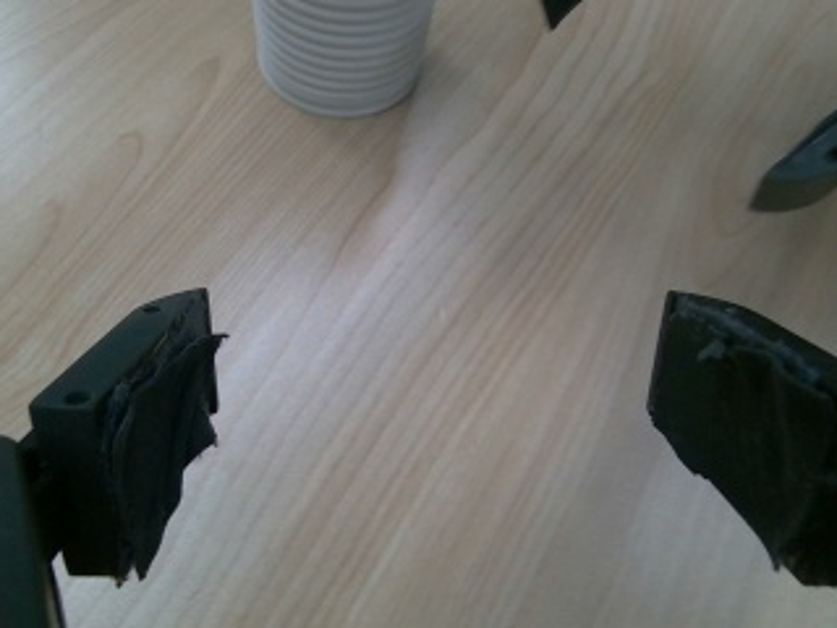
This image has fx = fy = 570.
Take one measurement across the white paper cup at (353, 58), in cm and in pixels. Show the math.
Real span ≈ 6.7 cm
Edge pixels: (260, 58), (422, 58)
Span in pixels = 422 − 260 = 162 px
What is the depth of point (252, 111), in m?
0.238
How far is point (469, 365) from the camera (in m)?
0.202
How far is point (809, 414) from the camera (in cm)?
6.4
